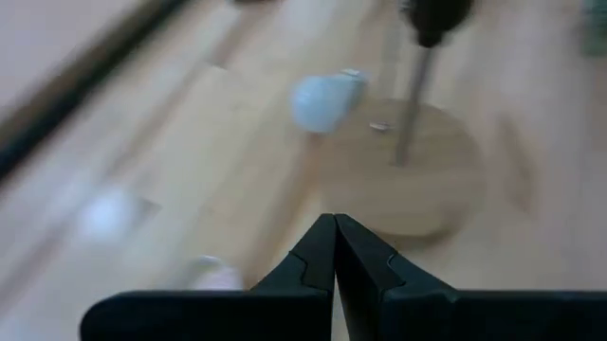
(1) Compute the norm of the vector from the lightbulb at (322, 99) to the disc at (408, 175).
Solution: 4.2in
(2) Give me the width of the lightbulb at (322, 99), please.
Solution: 2.1in
(3) How long would the lightbulb at (322, 99) be if I held it up to a ruler?
Solution: 3.0in
